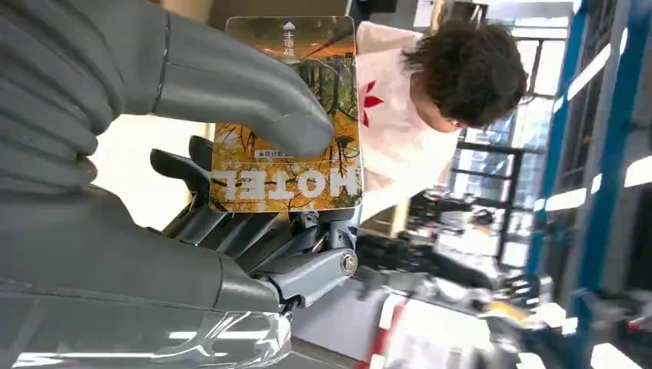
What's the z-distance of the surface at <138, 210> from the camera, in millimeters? Around 436 mm.
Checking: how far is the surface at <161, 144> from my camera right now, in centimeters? Around 45.6 cm.
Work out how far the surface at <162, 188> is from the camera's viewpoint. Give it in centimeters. Around 46.9 cm.
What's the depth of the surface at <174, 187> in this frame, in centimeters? Around 49.2 cm.
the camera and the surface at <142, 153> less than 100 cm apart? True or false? True.
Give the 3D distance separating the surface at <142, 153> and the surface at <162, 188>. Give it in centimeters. Around 6.2 cm.
